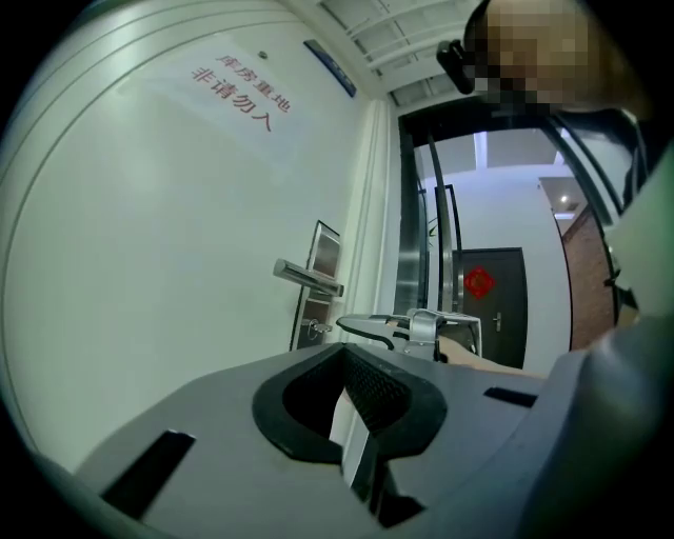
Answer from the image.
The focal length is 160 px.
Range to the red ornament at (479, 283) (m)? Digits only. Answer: 2.462
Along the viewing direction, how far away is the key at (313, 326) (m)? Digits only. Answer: 0.287
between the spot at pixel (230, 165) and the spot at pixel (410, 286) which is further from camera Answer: spot at pixel (410, 286)
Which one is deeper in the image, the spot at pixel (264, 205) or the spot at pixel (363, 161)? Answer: spot at pixel (363, 161)
